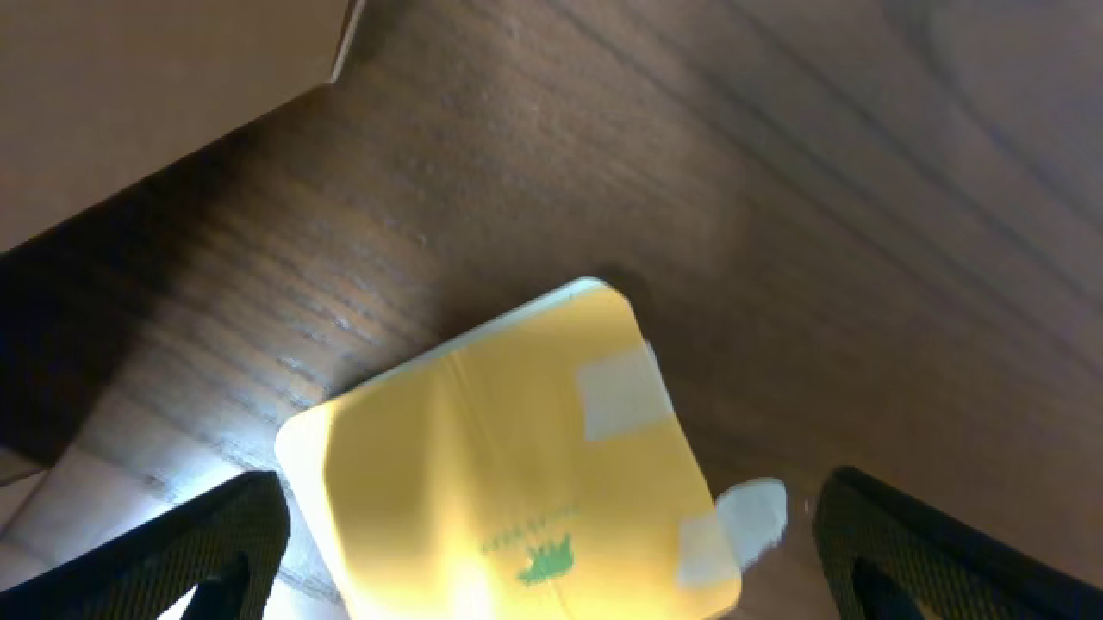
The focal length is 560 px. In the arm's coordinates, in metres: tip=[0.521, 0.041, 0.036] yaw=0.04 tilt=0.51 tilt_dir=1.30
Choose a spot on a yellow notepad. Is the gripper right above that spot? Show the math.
Yellow notepad: at (495, 476)
Where the gripper would land: (525, 474)
Offset right in the image ≈ -0.006 m
Offset up in the image ≈ 0.000 m
Image right, in the arm's axes = (cos(yaw), sin(yaw)) = (cos(0.04), sin(0.04)) = (0.999, 0.040)
Image up, in the arm's axes = (-sin(yaw), cos(yaw)) = (-0.040, 0.999)
Move = offset right × image right + offset up × image up = -0.006 × (0.999, 0.040) + 0.000 × (-0.040, 0.999) = (-0.006, 0.000) m
Goal = tip + move = (0.521, 0.041) + (-0.006, 0.000) = (0.515, 0.041) m
Distance to move = √((-0.006)² + 0.000²) = 0.006 m
Lined up (within 0.02 m)? 0.006 < 0.02, so yes
